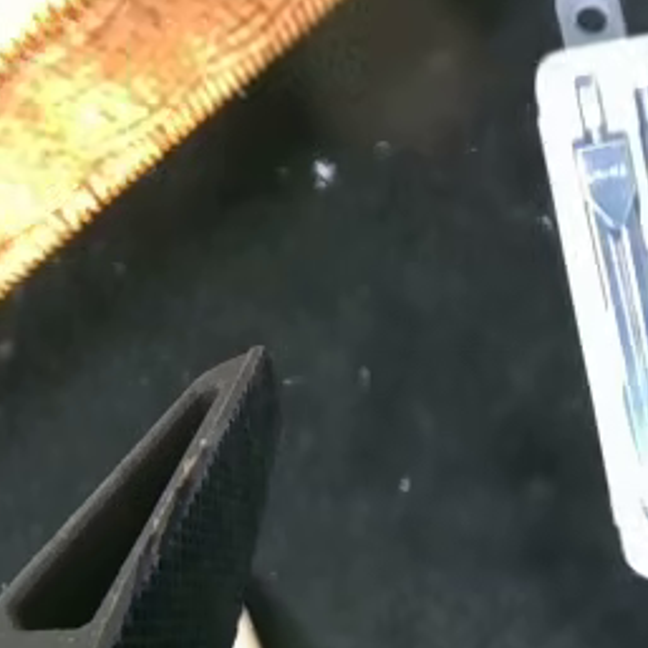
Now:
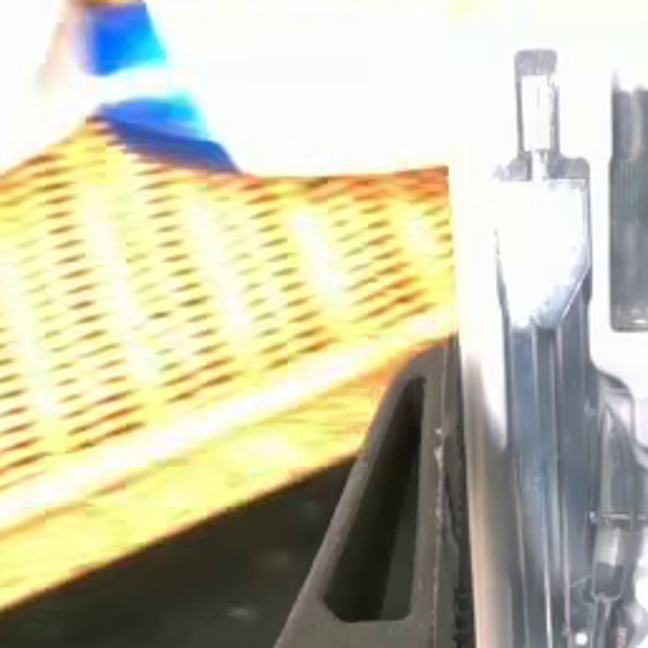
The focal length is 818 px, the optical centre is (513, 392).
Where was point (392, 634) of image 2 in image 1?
on the gripper
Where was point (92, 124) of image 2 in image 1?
out of view
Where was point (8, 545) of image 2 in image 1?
out of view
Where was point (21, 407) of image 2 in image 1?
out of view
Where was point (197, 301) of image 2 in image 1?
out of view
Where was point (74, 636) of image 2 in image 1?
out of view
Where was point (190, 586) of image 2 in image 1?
out of view
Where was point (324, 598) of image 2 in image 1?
on the gripper
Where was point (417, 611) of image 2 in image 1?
on the gripper
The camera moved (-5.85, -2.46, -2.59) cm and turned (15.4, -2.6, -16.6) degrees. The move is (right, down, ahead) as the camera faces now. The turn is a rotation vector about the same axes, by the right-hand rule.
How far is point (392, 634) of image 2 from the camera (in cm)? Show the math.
Same point in image 1: it moves with the camera, so can't triangulate
Depth ≈ 7.5 cm
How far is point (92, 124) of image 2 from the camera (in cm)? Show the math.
Same point in image 1: out of view, so can't triangulate
Depth ≈ 25.6 cm
